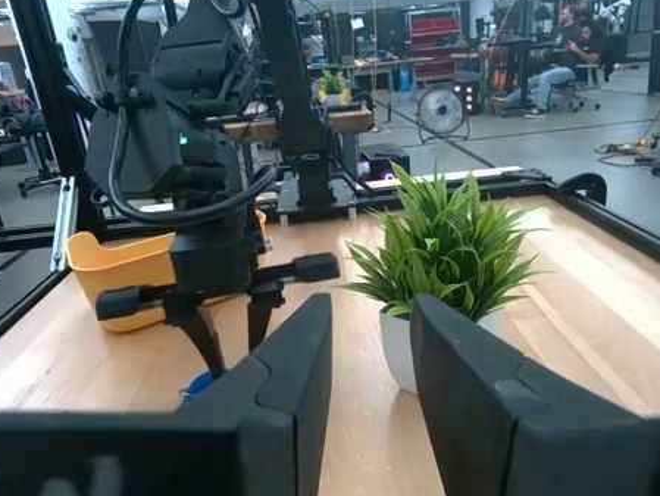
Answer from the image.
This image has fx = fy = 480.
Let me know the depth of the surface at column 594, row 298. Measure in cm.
Somewhere near 43.7 cm.

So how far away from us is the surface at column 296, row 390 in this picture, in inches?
Roughly 2.5 in.

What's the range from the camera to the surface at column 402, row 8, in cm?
349.2 cm or so.

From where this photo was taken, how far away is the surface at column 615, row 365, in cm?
34.8 cm from the camera.

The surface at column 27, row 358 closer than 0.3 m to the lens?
No.

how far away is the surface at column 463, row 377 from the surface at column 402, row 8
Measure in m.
My estimate is 3.886 m.

